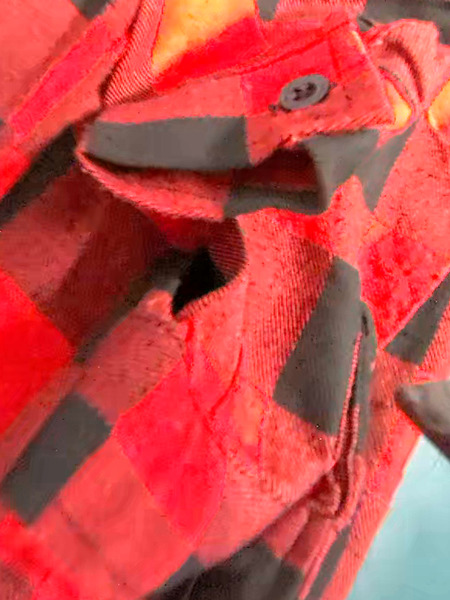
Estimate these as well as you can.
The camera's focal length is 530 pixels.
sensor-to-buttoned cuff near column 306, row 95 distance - 12.3 centimetres
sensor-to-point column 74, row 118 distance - 13.1 centimetres
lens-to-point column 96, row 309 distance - 14.0 centimetres
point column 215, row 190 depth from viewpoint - 12.5 centimetres
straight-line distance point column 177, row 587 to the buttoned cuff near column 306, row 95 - 10.9 centimetres
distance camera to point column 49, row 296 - 13.5 centimetres
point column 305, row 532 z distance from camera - 13.7 centimetres
